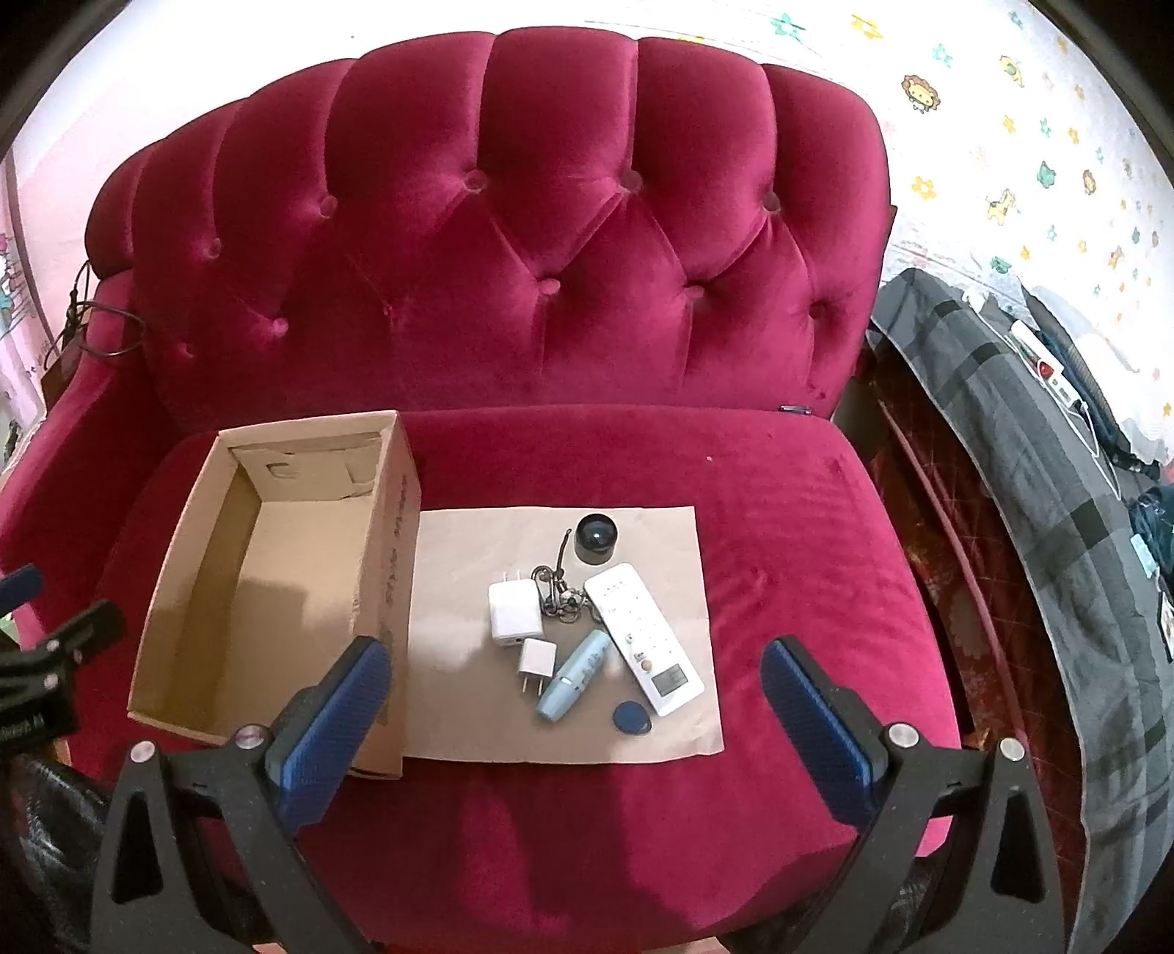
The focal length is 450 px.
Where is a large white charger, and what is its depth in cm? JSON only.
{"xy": [513, 613], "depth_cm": 36.5}
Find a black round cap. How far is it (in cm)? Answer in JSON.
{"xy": [597, 536], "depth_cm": 39.9}
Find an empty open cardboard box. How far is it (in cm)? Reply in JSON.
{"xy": [241, 587], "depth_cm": 37.5}
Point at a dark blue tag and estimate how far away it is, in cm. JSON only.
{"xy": [633, 718], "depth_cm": 34.1}
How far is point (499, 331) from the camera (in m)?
0.501
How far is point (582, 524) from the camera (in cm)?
40.7
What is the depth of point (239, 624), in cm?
35.2
